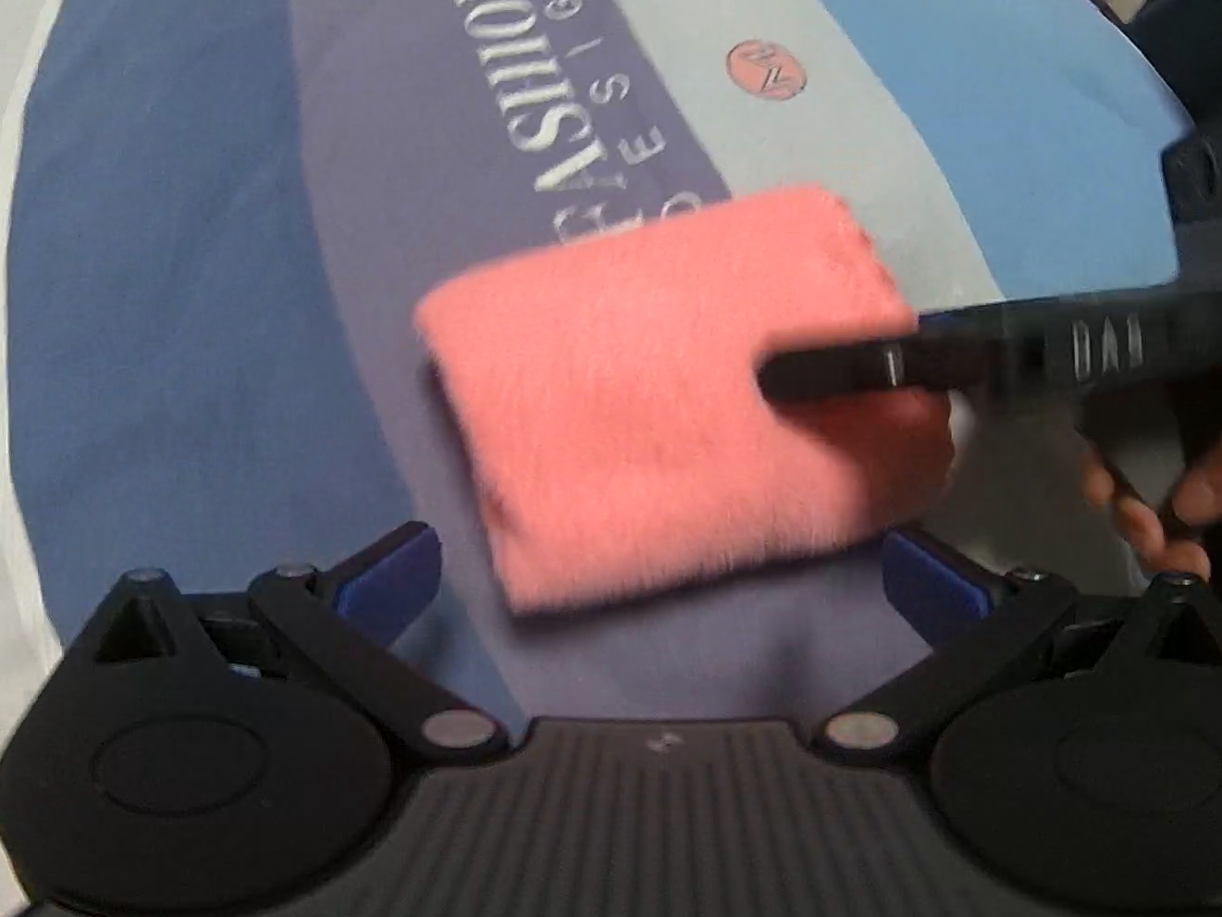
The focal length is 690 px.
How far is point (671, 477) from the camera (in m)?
0.182
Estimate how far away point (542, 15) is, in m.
0.270
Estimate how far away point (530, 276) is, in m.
0.196
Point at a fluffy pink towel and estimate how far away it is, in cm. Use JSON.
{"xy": [635, 461], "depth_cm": 18.2}
